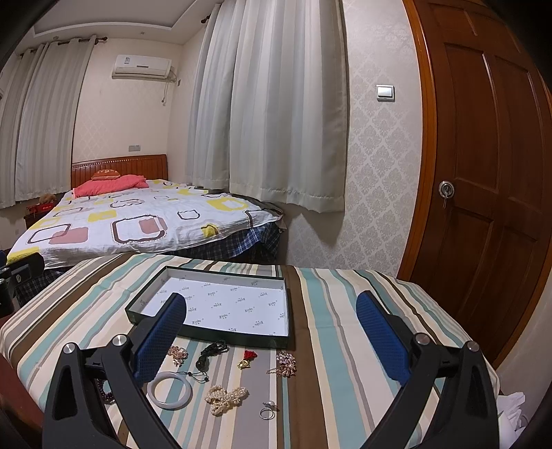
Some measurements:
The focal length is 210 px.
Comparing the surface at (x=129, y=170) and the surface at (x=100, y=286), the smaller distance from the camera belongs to the surface at (x=100, y=286).
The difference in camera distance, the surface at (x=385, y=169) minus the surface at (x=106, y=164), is -118.5cm.
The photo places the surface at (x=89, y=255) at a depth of 58.0cm.
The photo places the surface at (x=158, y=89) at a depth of 213.0cm.
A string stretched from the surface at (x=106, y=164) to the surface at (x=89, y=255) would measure 220.0cm.
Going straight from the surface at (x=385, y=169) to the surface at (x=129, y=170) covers 279.8cm.
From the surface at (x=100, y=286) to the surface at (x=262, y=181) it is 95.2cm.
